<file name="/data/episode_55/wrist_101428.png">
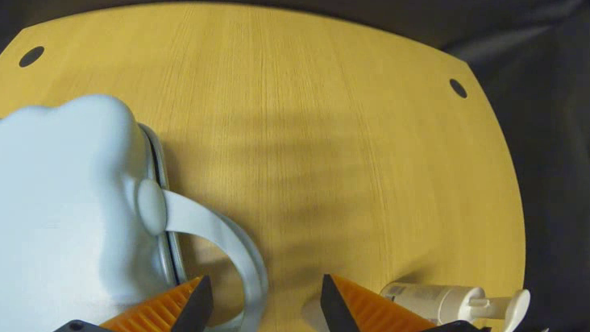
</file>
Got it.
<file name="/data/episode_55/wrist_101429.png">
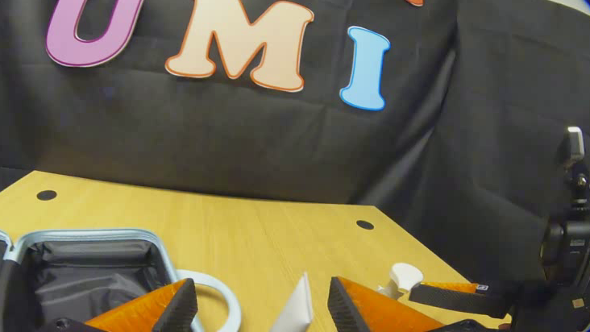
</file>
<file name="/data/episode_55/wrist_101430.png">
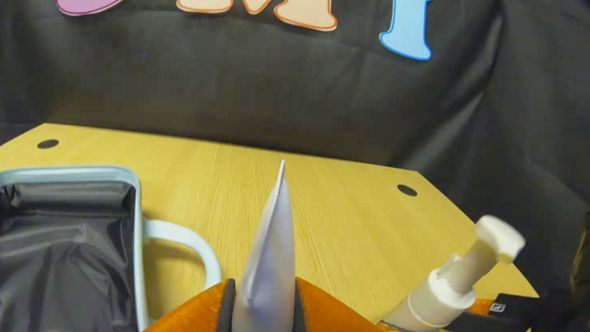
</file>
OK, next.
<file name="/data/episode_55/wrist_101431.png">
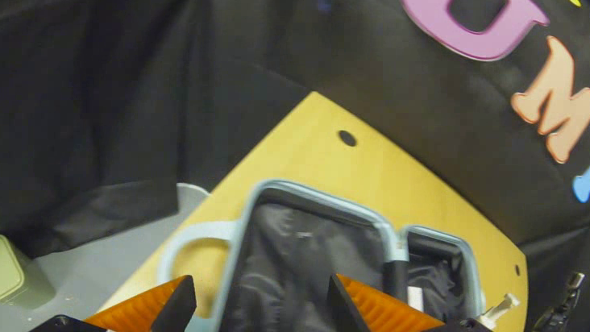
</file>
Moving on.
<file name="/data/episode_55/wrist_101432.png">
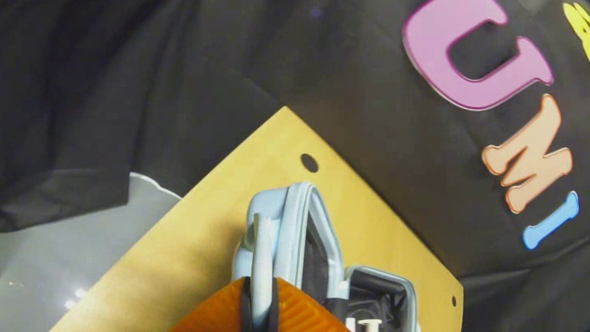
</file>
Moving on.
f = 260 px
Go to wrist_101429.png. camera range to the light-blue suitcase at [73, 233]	9.9 inches
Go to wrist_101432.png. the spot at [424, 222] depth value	28.7 inches
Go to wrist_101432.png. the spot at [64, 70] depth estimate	14.4 inches
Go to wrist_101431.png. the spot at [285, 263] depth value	10.9 inches
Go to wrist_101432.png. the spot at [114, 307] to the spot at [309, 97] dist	24.4 inches
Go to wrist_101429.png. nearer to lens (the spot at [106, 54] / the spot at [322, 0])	the spot at [106, 54]
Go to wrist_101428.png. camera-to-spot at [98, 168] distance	4.1 inches
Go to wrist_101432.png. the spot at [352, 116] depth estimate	24.5 inches
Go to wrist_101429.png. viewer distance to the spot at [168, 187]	23.7 inches
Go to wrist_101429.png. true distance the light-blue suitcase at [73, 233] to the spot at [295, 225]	19.3 inches
